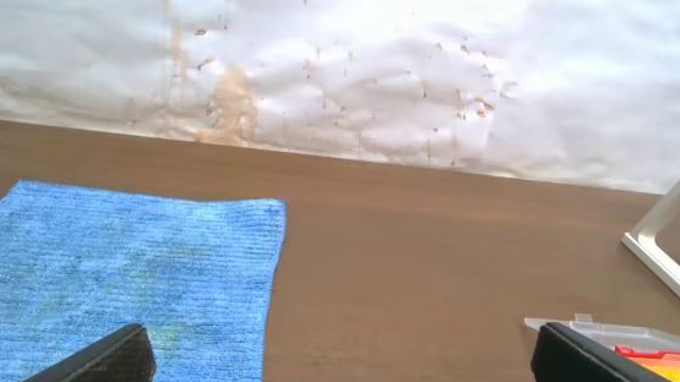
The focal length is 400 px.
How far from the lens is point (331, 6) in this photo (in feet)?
1.763

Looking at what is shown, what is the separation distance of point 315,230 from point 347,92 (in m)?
0.240

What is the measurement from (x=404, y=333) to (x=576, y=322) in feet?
0.551

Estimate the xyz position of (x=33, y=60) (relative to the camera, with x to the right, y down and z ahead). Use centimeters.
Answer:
(-43.1, -18.4, 55.5)

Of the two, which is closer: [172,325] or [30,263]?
[172,325]

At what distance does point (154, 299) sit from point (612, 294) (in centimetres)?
44.6

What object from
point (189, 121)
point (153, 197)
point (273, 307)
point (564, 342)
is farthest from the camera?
point (189, 121)

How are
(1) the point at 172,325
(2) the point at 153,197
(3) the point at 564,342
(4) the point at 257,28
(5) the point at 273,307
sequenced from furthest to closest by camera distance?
(4) the point at 257,28, (2) the point at 153,197, (5) the point at 273,307, (1) the point at 172,325, (3) the point at 564,342

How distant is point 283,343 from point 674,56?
0.670 metres

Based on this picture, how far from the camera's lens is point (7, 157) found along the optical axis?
48.9cm

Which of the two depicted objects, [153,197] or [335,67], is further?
[335,67]

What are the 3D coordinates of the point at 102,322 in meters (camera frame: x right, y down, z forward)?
(-0.179, 0.099, 0.293)

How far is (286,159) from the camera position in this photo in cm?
58.9

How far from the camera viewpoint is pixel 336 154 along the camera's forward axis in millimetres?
627

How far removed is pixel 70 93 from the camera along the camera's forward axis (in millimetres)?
575

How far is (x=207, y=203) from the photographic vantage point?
1.489 feet

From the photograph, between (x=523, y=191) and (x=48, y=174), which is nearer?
(x=48, y=174)

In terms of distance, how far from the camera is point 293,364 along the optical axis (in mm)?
288

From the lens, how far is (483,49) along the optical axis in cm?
56.7

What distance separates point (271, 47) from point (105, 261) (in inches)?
13.89

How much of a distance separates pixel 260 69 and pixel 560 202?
0.481m

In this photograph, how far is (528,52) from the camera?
57.0 cm

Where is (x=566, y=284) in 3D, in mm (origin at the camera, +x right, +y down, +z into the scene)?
(239, 99, 417)
